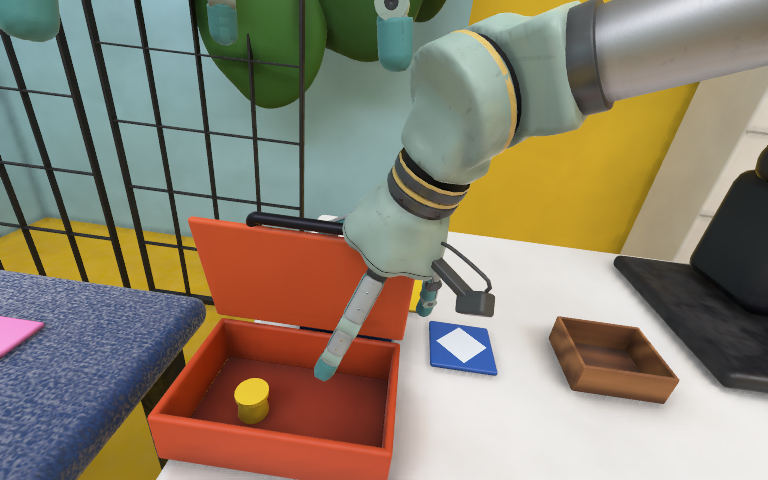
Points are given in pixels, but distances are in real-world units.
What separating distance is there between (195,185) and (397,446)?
78.82 inches

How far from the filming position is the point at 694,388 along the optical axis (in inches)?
19.89

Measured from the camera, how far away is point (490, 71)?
19.7cm

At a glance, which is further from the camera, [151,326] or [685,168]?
[685,168]

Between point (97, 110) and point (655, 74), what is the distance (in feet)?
7.868

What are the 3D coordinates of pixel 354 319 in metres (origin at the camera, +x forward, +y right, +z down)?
(0.297, -0.024, 0.064)

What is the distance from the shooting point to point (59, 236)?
6.646ft

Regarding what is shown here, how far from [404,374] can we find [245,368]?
19.8 cm

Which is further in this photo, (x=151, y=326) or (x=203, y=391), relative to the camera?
(x=151, y=326)

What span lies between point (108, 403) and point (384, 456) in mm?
312

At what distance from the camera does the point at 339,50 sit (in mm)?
1307

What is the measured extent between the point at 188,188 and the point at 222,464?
6.503ft

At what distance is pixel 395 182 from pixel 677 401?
0.500 m

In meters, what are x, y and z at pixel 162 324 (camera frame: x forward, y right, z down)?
(0.506, -0.305, 0.116)

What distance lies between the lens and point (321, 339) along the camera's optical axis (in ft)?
1.438

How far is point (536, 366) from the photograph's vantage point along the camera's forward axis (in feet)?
1.675

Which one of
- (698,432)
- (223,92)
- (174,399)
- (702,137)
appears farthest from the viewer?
(223,92)

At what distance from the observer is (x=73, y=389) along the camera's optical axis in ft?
1.330

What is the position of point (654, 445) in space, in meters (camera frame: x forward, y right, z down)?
(0.420, 0.310, 0.235)

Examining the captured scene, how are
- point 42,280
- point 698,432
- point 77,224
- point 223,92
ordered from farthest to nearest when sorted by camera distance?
point 77,224, point 223,92, point 42,280, point 698,432

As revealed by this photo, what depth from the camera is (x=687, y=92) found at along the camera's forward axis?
1596 millimetres

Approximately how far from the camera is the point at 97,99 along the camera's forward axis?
6.053 ft

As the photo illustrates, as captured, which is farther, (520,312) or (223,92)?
(223,92)
